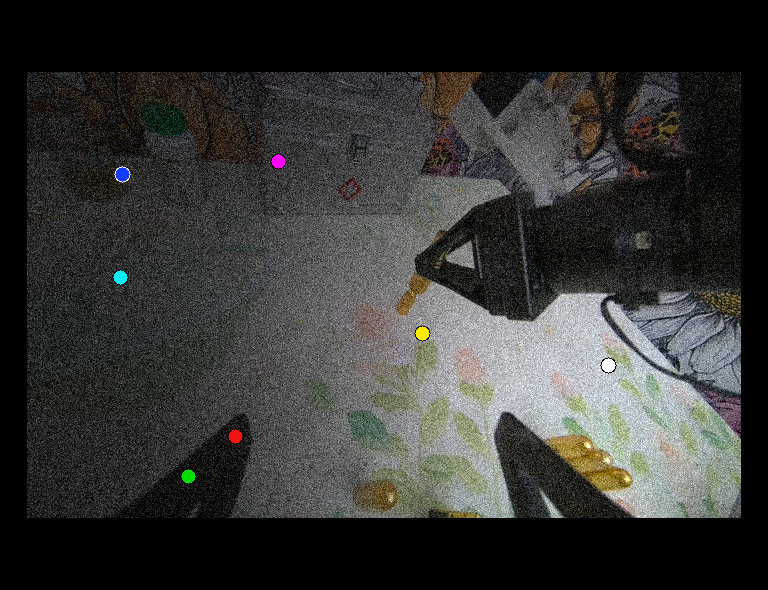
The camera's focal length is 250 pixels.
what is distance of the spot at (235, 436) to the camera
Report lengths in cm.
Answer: 8.4
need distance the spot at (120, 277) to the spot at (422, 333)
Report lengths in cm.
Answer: 36.0
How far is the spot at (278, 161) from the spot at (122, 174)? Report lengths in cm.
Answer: 20.0
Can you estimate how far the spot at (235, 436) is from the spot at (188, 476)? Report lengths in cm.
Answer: 1.9
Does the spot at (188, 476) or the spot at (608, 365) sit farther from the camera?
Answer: spot at (608, 365)
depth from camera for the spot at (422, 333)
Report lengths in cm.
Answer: 35.3
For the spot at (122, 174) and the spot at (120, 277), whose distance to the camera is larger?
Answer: spot at (122, 174)
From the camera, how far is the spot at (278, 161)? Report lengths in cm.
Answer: 33.5
